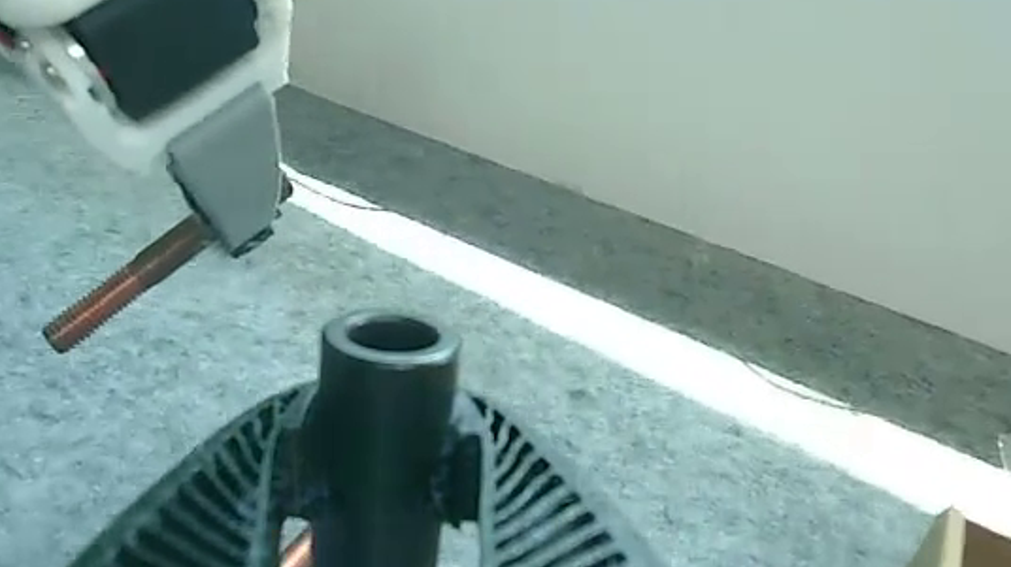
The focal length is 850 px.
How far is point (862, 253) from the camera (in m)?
0.441
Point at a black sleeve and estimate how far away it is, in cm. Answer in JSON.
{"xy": [380, 441], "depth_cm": 11.1}
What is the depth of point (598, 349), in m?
0.376
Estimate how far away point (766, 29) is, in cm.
42.4
